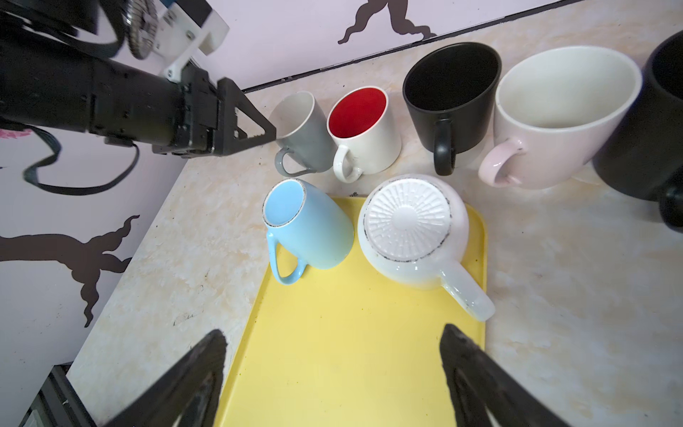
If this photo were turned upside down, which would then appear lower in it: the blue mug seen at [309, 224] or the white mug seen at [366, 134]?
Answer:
The white mug.
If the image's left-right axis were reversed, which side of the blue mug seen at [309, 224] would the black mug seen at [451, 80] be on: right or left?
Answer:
Left.
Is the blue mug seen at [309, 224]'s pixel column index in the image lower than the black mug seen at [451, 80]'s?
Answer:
Yes.
